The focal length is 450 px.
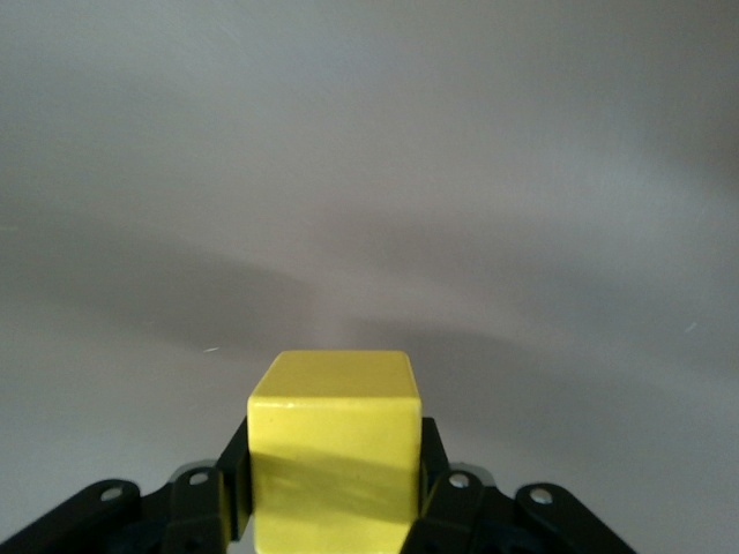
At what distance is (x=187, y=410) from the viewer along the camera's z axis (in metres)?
0.288

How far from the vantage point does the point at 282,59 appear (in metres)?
0.222

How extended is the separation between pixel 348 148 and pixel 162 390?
0.191 metres

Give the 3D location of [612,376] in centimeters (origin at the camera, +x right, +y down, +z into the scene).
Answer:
(14.9, 6.1, 27.6)

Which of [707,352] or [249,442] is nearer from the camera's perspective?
[249,442]

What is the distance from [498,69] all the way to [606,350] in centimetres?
17.5

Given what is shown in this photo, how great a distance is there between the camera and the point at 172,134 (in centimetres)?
23.4

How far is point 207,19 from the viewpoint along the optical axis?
0.217 metres

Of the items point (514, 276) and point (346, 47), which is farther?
point (514, 276)

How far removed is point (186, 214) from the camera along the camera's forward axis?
0.247 metres

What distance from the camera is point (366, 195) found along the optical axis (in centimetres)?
24.3

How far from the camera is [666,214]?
24.4cm

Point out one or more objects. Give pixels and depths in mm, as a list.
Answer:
- block [333, 444]: 126 mm

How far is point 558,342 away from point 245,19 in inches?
9.70

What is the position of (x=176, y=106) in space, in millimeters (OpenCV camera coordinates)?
(-102, -89, 230)

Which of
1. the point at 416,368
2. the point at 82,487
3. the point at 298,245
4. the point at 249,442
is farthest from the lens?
the point at 82,487

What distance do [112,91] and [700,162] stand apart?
1.018ft

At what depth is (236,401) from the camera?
28.5cm
